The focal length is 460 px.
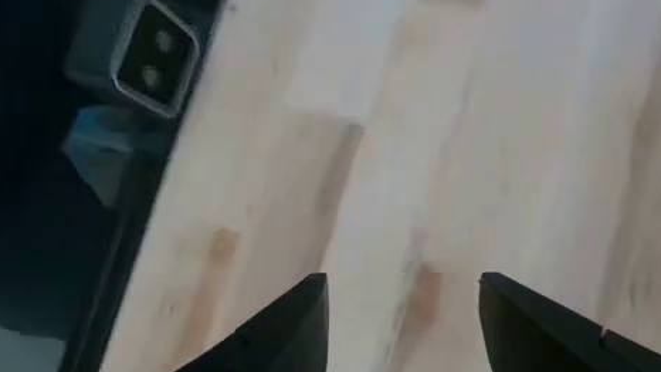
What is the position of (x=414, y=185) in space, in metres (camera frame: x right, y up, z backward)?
(0.041, 0.000, -0.218)

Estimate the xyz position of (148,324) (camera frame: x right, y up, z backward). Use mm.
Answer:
(-92, -70, -237)

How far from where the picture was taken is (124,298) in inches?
9.54

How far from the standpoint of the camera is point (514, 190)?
0.207m

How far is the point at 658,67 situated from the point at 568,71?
40mm

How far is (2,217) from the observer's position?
0.266 m

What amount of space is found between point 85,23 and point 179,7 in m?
0.051

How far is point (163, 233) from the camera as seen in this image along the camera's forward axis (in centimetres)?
24.3

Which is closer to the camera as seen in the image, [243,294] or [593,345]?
[593,345]

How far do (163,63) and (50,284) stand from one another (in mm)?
135

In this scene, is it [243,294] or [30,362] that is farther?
[30,362]

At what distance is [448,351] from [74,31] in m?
0.215

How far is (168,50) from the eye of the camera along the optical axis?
0.225m

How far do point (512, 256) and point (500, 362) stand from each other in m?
0.123

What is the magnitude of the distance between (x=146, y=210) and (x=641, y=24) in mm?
260

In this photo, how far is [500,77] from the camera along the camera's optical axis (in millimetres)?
217

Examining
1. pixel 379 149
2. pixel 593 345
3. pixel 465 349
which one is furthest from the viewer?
pixel 379 149

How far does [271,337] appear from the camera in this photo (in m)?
0.071

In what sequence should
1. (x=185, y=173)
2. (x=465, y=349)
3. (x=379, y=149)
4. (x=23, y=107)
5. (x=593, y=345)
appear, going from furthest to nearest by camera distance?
(x=23, y=107) > (x=185, y=173) > (x=379, y=149) > (x=465, y=349) > (x=593, y=345)

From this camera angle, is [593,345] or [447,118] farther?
[447,118]

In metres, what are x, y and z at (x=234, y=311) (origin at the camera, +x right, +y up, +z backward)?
(-0.047, -0.062, -0.228)

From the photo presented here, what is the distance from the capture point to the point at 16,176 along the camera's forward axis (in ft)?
0.877

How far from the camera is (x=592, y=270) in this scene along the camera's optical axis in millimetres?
194
